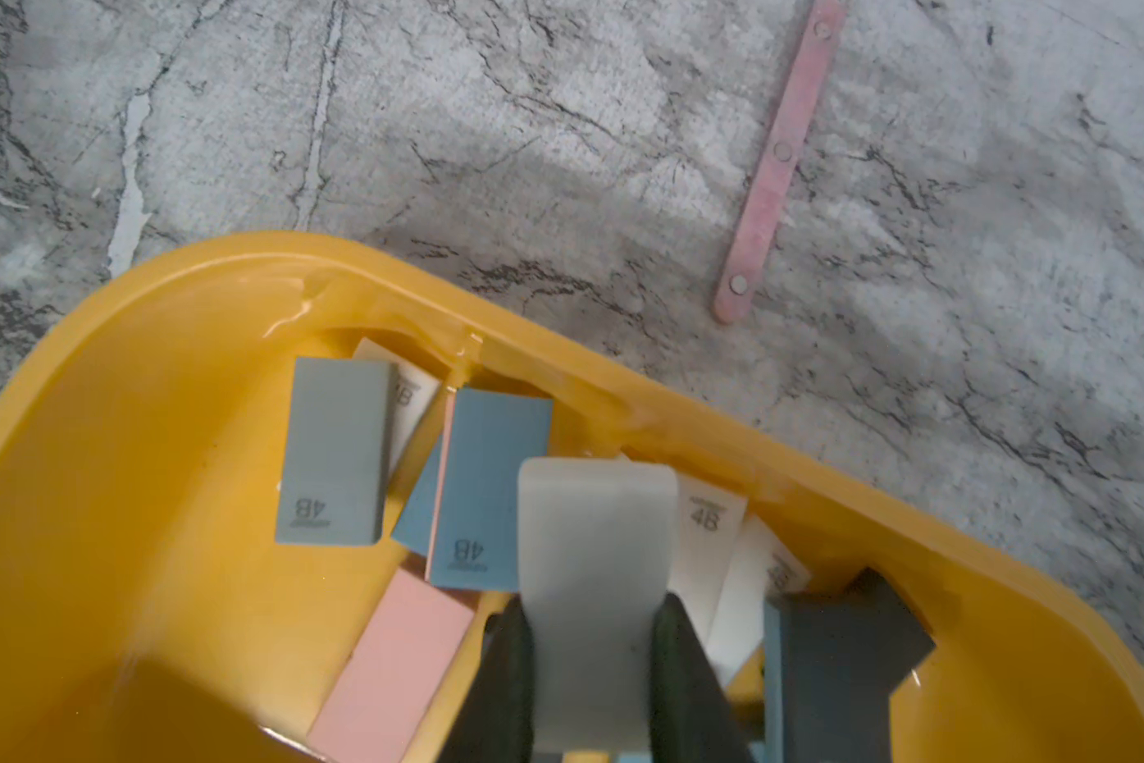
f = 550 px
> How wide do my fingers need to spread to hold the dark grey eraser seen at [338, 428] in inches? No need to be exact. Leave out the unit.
1
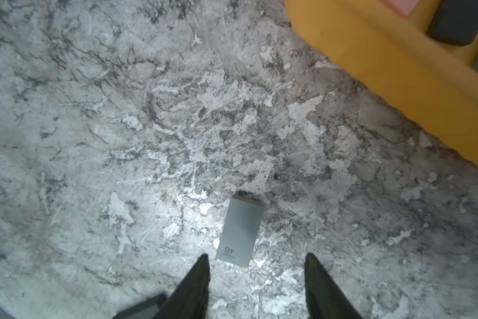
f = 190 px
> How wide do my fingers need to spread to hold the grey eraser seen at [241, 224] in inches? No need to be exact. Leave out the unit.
1
